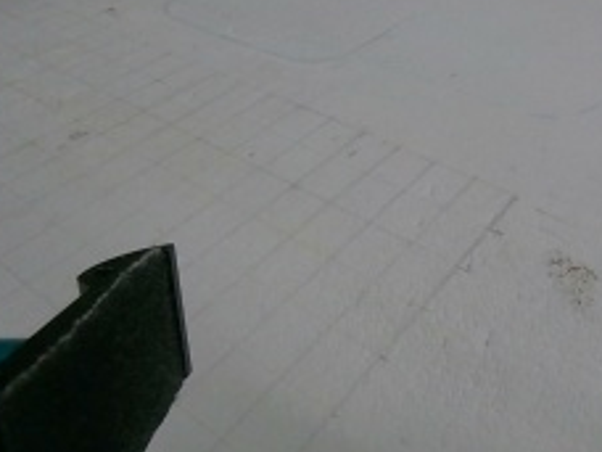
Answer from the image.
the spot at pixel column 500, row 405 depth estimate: 6.2 in
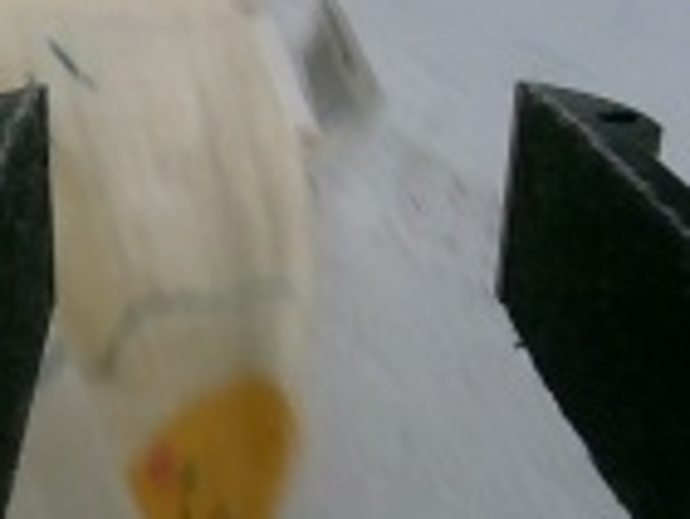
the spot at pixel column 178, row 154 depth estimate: 5.8 in
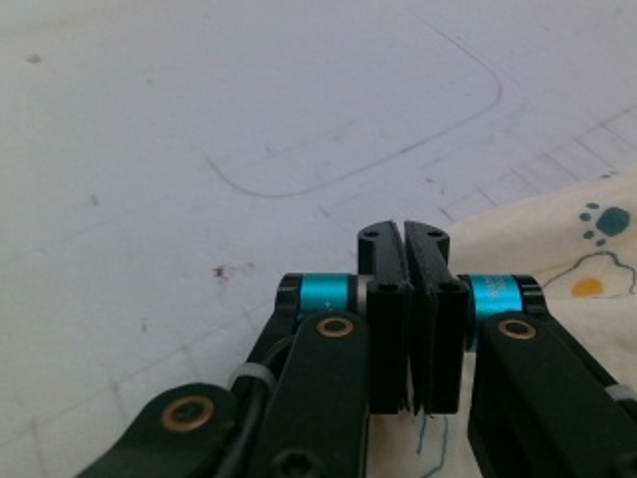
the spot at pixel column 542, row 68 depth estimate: 8.5 in
